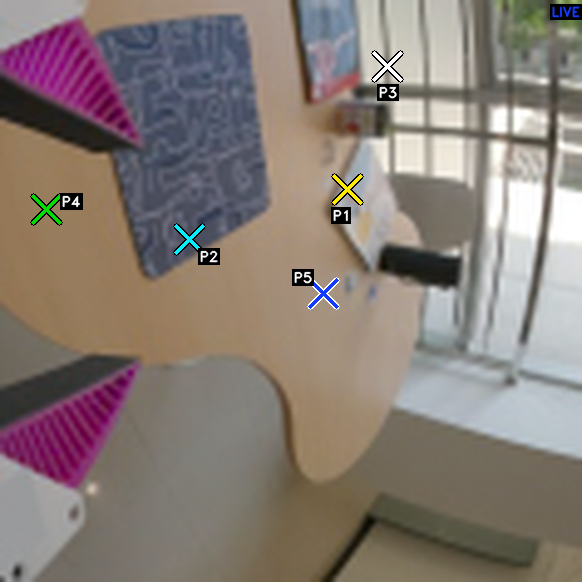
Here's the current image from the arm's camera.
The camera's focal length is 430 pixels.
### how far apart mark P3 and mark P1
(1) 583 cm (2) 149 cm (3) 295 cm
2

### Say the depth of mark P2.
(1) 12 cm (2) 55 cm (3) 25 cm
2

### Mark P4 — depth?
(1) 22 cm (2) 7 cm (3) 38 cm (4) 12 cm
3

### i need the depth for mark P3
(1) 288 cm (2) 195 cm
2

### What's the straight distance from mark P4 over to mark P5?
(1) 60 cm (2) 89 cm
1

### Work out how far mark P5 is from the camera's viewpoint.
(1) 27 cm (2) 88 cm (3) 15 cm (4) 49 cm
2

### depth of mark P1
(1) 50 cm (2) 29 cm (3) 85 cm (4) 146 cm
3

